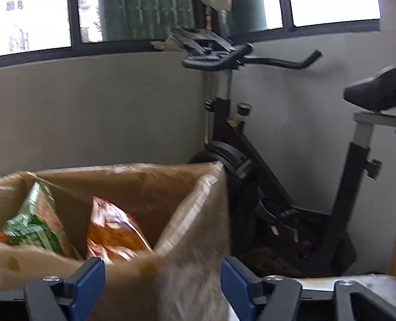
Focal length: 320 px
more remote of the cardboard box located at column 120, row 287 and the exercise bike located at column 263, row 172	exercise bike
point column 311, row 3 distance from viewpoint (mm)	1281
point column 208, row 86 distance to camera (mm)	1661
